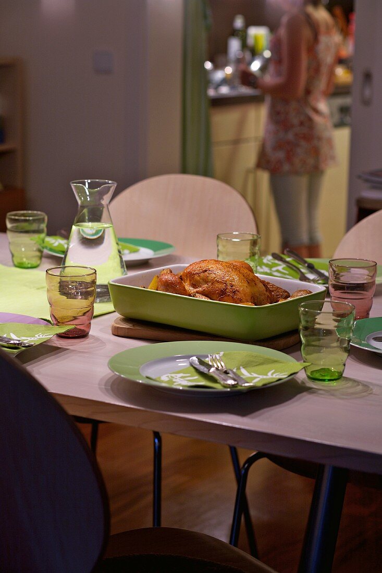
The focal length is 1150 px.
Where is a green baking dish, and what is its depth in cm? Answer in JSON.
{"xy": [208, 309], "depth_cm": 174.3}
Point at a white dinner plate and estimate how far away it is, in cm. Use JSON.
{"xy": [179, 359], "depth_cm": 166.0}
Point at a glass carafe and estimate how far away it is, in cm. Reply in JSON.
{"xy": [95, 234], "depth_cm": 199.3}
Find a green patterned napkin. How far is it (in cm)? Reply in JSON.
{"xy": [240, 365], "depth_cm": 160.3}
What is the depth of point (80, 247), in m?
1.991
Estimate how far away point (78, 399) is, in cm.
154.4
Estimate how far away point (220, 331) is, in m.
1.761
